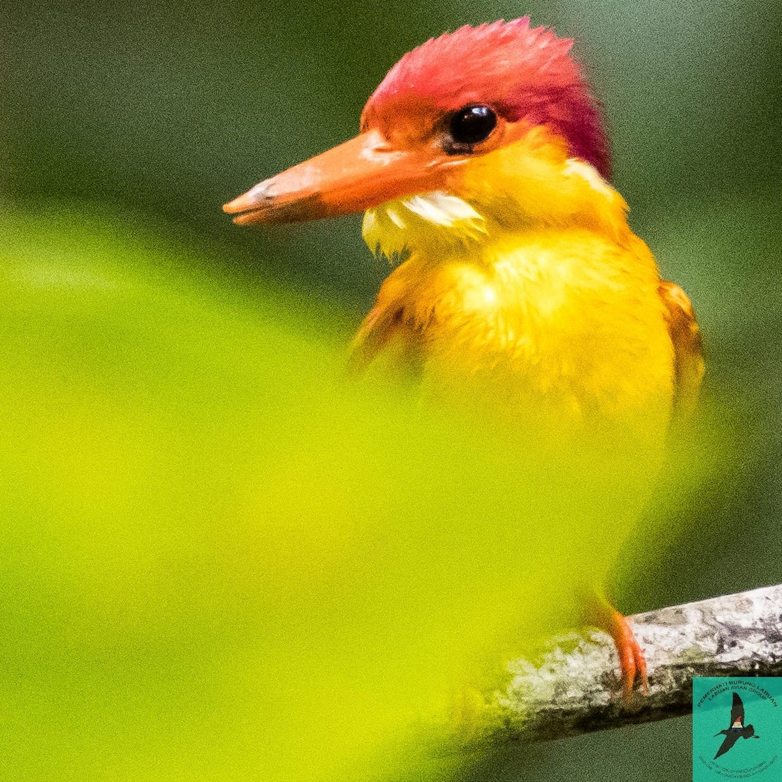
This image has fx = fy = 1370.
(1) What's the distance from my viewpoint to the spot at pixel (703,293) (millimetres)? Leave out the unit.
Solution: 188
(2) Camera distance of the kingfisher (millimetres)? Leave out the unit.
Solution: 187
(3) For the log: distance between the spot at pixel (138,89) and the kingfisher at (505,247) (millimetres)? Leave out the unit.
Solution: 53
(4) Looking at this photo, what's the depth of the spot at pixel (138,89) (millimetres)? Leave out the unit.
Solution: 177
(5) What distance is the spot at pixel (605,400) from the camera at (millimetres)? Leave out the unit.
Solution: 183
